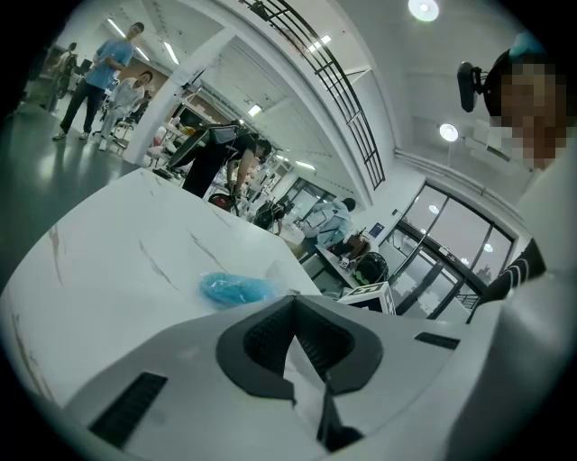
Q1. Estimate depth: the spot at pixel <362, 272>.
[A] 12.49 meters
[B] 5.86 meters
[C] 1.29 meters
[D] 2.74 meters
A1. [C] 1.29 meters

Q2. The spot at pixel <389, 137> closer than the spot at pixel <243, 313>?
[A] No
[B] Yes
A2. [A] No

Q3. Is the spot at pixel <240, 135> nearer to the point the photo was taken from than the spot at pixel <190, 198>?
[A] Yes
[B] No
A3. [B] No

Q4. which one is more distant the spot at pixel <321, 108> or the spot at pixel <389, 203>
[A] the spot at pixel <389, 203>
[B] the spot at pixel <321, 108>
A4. [A] the spot at pixel <389, 203>

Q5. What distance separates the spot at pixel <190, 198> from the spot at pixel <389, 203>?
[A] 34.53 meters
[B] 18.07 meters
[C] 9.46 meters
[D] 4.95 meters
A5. [D] 4.95 meters

